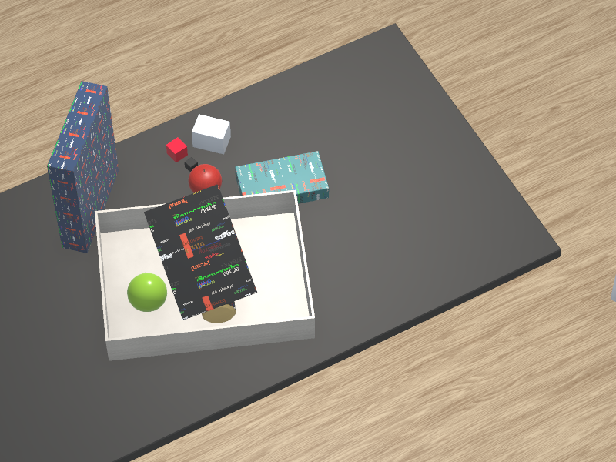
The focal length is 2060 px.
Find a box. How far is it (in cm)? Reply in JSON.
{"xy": [211, 134], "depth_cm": 420.1}
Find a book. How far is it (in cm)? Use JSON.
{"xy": [200, 252], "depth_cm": 395.4}
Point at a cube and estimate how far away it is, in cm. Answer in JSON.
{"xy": [176, 149], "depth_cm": 420.8}
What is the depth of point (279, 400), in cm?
488.0
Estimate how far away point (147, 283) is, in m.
3.97
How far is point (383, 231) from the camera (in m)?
4.13
